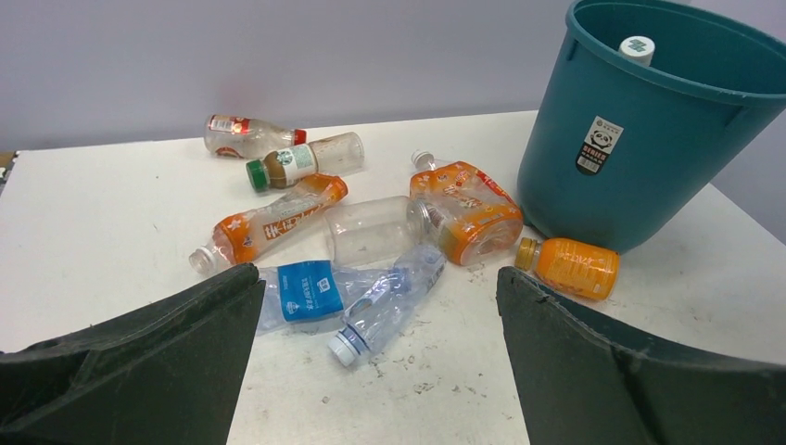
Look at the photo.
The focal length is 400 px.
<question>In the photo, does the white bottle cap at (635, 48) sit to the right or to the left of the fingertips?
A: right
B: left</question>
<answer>A</answer>
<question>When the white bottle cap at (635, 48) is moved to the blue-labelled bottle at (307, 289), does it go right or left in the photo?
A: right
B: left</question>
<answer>B</answer>
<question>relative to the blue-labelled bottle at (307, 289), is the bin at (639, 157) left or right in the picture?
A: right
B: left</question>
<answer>A</answer>
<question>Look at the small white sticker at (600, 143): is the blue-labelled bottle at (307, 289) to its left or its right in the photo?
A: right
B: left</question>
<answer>B</answer>
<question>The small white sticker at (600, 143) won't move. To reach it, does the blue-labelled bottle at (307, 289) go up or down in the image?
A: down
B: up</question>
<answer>B</answer>
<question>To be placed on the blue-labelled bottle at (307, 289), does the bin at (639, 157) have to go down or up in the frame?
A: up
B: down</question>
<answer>B</answer>
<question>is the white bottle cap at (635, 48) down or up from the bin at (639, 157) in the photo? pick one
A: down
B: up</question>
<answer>B</answer>
